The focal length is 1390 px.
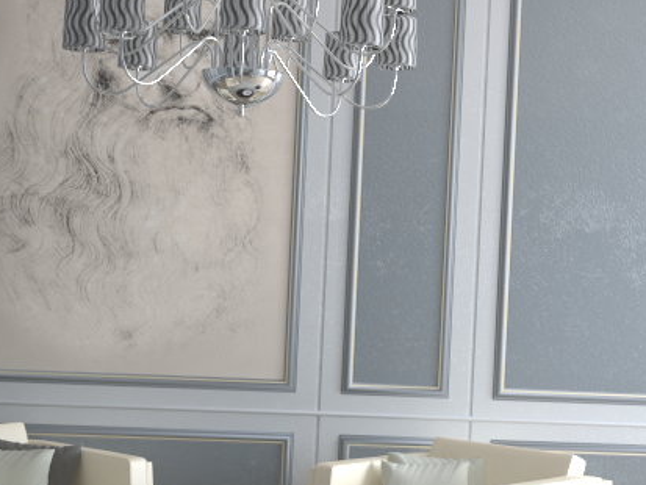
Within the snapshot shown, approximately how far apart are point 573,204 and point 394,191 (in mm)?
698

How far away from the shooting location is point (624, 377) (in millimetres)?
5367

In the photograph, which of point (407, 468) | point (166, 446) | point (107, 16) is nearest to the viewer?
point (107, 16)

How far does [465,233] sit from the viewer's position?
17.5 ft

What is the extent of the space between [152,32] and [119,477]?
1.47 meters

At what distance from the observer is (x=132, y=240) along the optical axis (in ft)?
17.2

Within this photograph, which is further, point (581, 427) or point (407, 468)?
point (581, 427)

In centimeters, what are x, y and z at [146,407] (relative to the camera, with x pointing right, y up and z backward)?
(-67, -62, -523)

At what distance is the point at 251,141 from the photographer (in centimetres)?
529

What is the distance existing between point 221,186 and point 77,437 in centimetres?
109

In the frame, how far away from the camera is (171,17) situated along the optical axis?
168 inches

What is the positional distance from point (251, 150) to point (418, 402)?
1.16m

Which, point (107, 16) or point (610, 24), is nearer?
point (107, 16)

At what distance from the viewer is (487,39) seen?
536 cm

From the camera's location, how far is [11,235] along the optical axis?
522cm

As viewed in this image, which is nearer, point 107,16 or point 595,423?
point 107,16

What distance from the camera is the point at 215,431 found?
526cm

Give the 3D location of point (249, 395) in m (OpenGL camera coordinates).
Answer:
(-0.28, -0.58, -5.27)

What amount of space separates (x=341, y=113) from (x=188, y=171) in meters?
0.62

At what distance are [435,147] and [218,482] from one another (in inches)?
60.0

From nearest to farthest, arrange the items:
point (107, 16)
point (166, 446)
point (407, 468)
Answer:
1. point (107, 16)
2. point (407, 468)
3. point (166, 446)

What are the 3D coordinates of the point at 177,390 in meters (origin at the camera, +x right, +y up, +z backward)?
(-0.55, -0.56, -5.25)

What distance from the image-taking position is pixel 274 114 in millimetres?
5295
